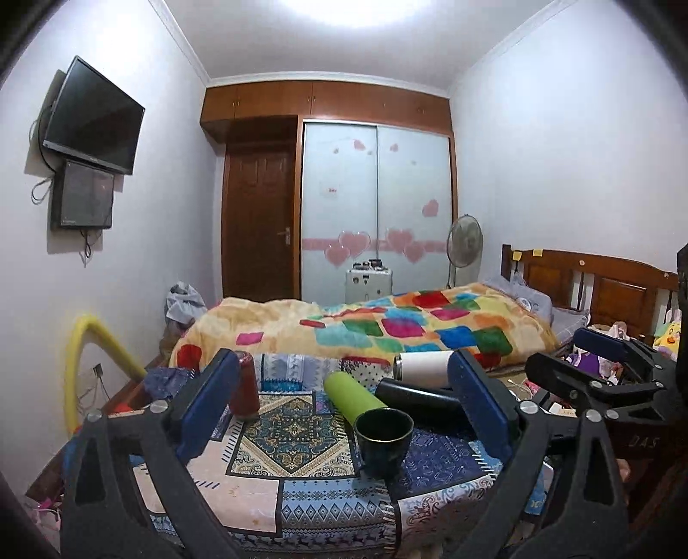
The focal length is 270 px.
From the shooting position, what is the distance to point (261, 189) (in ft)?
8.981

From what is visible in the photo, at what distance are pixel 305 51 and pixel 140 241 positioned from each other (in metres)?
1.991

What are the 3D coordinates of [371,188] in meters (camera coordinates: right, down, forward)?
(0.236, -0.796, 2.302)

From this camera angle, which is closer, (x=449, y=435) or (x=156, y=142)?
(x=449, y=435)

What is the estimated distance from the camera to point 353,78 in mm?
2074

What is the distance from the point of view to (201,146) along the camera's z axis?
2.132 meters

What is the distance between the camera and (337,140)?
2214mm

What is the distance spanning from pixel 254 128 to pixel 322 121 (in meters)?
0.734

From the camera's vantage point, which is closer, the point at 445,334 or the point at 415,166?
the point at 445,334

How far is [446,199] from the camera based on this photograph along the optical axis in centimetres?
238.1

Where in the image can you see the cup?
(384, 435)

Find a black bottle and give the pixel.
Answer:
[417,400]

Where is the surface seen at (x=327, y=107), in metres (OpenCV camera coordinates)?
(-0.162, -1.581, 2.109)

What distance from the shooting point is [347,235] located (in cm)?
233.4

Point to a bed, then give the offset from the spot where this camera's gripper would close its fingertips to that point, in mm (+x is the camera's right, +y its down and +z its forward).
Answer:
(366, 327), offset (77, 150, 824)

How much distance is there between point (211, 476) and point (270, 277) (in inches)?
106.66

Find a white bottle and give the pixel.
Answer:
(424, 366)

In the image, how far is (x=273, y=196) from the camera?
2760 millimetres

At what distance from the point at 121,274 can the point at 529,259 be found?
249.5 centimetres

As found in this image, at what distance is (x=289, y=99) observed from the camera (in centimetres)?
204.8

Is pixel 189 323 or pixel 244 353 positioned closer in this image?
pixel 244 353

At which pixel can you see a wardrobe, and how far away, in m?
(376, 207), 2.327 m

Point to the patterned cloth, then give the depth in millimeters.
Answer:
(275, 486), 254 millimeters
